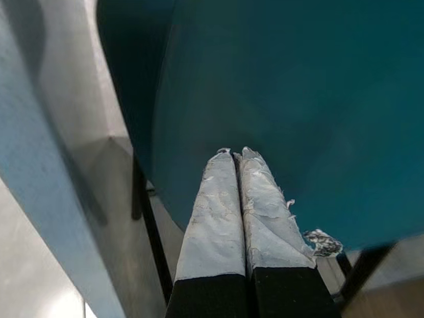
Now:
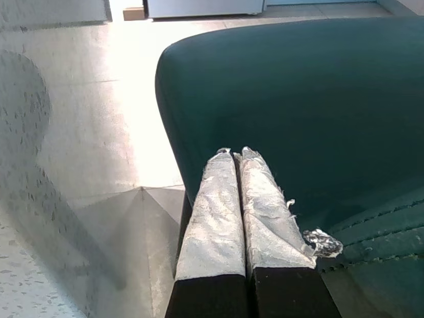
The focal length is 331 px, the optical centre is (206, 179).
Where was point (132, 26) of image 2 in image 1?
out of view
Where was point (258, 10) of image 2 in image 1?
out of view
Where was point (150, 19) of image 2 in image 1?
out of view
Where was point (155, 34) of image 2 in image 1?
out of view
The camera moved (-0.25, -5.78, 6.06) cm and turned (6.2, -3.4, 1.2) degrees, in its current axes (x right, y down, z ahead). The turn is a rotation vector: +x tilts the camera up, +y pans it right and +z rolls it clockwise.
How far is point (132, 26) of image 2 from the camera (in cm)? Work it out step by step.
Same point in image 1: out of view, so can't triangulate
Estimated depth ≈ 169.0 cm
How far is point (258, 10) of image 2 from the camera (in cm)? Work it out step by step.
Same point in image 1: out of view, so can't triangulate
Estimated depth ≈ 178.9 cm
